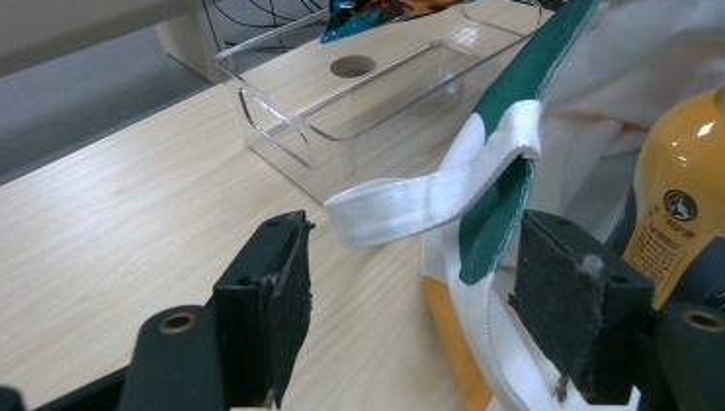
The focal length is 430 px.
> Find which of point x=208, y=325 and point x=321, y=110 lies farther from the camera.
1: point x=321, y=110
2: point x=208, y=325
1: point x=321, y=110
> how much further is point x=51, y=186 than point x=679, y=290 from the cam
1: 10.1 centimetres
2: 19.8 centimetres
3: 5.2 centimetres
2: 19.8 centimetres
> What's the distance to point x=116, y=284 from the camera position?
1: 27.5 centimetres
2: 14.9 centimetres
1: 27.5 centimetres
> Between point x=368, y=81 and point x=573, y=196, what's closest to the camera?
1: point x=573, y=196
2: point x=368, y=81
1: point x=573, y=196
